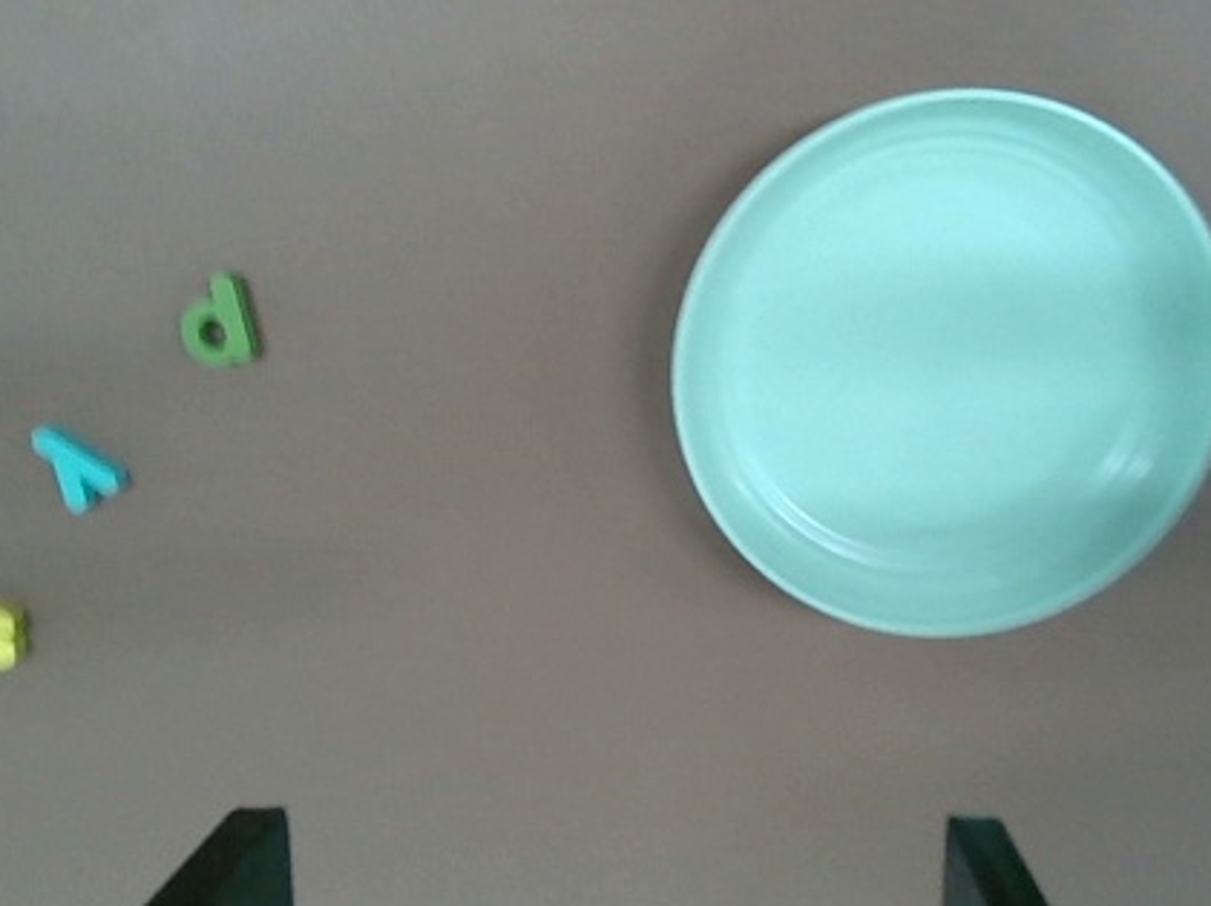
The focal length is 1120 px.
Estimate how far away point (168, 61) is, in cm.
38.5
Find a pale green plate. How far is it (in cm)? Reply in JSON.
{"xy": [956, 360], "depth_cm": 41.0}
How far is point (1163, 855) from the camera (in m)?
0.48
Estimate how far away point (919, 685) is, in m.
0.45
